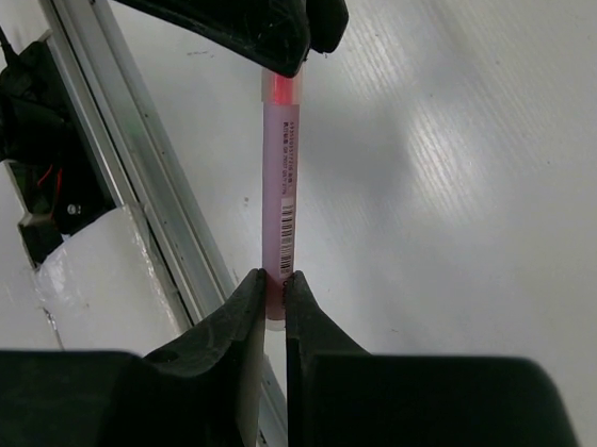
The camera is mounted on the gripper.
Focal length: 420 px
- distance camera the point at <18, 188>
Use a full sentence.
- The point at <18, 188> is at a depth of 450 millimetres.
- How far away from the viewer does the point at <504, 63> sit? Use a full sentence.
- Relative to the camera, the point at <504, 63> sits at a depth of 294 millimetres.
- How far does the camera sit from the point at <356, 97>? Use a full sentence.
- The depth of the point at <356, 97> is 328 millimetres.
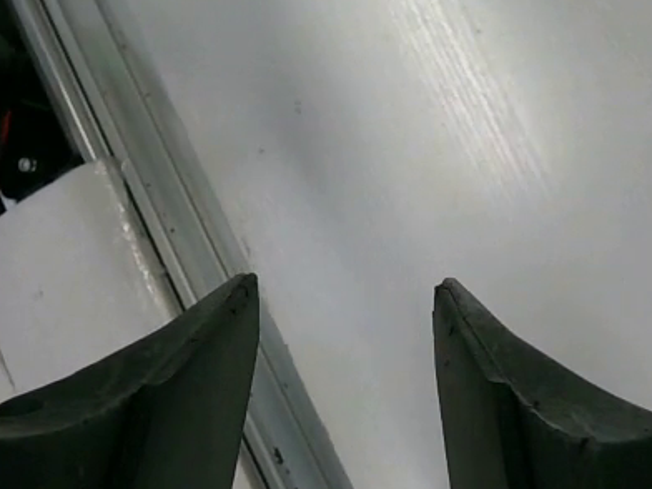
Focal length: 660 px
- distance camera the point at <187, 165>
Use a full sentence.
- The point at <187, 165> is at a depth of 476 millimetres.
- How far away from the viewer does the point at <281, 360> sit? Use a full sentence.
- Relative to the camera, the point at <281, 360> sits at a depth of 458 millimetres.
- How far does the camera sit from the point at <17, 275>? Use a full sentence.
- The depth of the point at <17, 275> is 512 millimetres.
